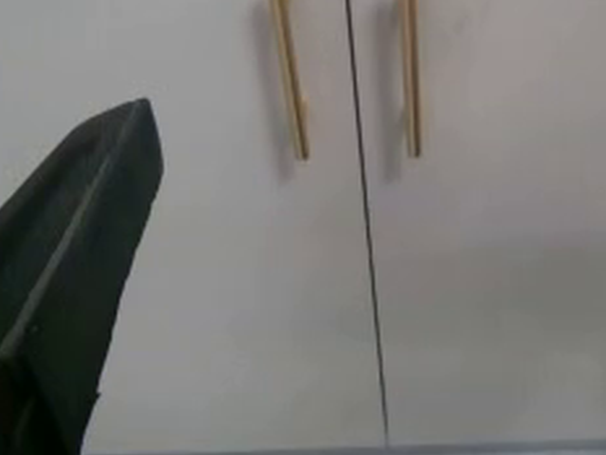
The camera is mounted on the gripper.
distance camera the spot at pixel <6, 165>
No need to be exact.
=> Approx. 67 cm
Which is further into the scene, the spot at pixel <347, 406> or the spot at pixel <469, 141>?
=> The spot at pixel <347, 406>
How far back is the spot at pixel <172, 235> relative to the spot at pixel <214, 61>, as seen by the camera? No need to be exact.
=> Approx. 13 cm
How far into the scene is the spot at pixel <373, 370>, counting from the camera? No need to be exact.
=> Approx. 86 cm
